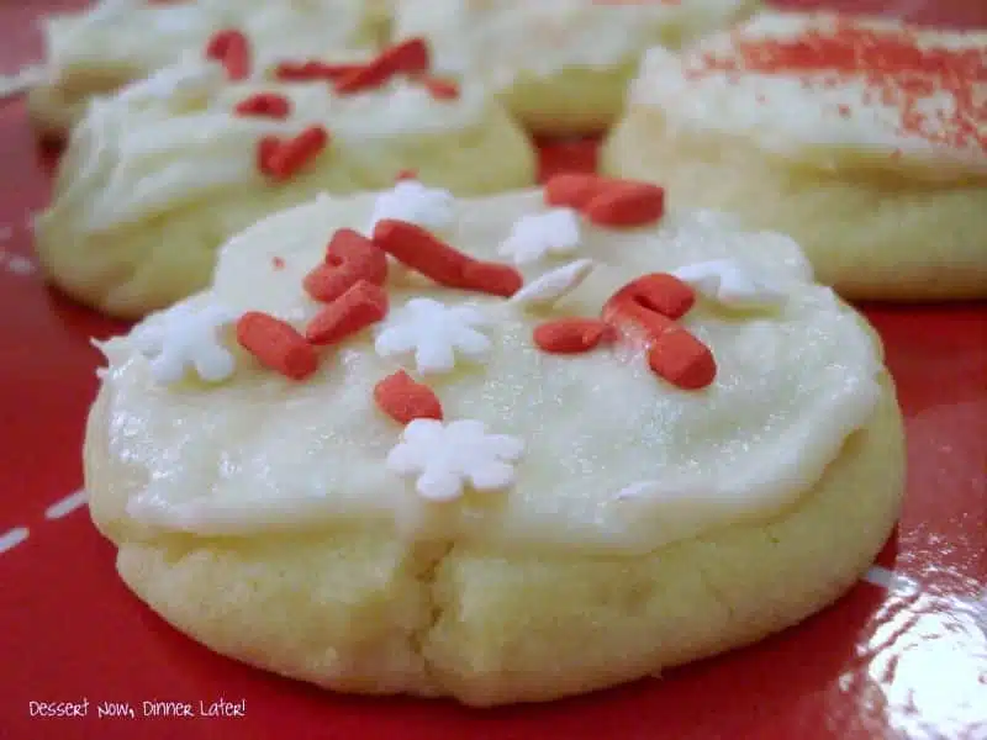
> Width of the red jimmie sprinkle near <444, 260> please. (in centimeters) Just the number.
0.3
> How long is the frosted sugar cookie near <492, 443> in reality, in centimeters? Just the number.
6.4
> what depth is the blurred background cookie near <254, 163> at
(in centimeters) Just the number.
19.3
